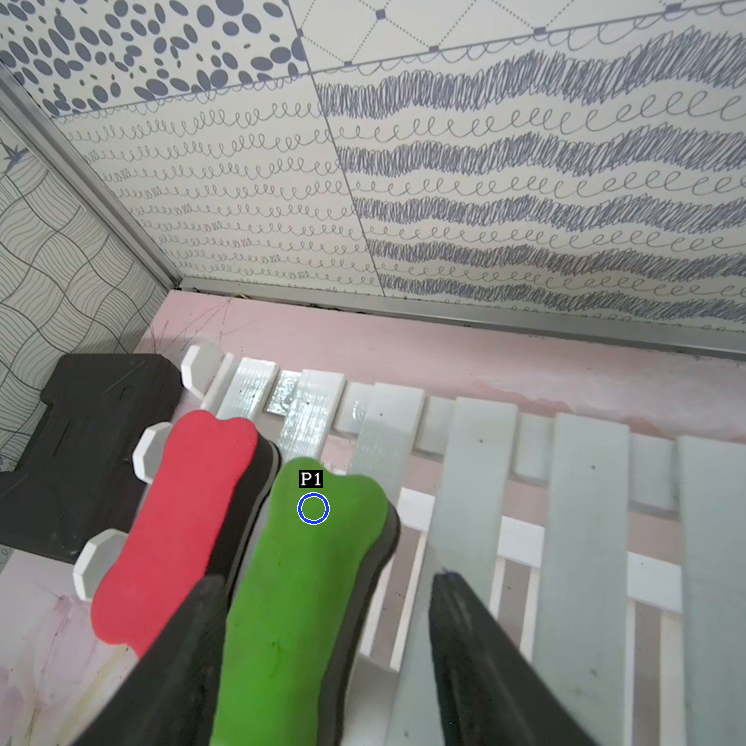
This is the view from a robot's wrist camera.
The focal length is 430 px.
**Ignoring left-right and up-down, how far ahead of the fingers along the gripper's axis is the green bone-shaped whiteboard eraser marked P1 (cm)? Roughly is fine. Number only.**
3

